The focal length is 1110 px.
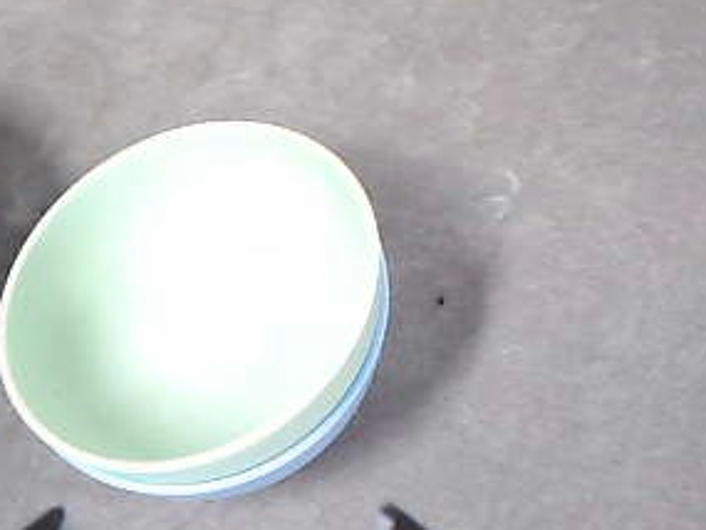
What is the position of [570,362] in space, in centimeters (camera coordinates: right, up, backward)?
(7.7, -3.5, -40.9)

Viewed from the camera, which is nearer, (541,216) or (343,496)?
(343,496)

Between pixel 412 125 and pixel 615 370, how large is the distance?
13.3 centimetres

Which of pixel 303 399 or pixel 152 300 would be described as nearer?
pixel 303 399

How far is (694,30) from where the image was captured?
468 mm

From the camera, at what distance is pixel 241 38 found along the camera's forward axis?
1.665ft

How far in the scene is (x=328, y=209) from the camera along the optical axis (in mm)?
392

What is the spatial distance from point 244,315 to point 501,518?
120mm

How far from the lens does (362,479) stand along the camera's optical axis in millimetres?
399

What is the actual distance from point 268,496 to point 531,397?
10.0cm

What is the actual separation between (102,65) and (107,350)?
0.532 ft

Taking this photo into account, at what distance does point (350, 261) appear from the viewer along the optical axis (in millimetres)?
383

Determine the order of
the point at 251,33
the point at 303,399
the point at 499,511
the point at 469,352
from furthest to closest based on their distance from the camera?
the point at 251,33
the point at 469,352
the point at 499,511
the point at 303,399

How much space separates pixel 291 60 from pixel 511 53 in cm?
9.4

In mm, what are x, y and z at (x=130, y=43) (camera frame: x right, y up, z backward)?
(-104, 103, -517)

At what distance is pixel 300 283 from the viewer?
1.364 feet

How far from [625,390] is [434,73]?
0.159 metres

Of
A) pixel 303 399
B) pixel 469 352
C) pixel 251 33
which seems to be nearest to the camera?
pixel 303 399

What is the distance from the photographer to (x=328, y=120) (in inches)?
18.82

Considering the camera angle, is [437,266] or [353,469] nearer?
[353,469]

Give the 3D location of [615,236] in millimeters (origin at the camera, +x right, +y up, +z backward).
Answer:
(96, 10, -430)

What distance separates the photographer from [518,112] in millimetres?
464

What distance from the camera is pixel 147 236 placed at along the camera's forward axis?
423 millimetres
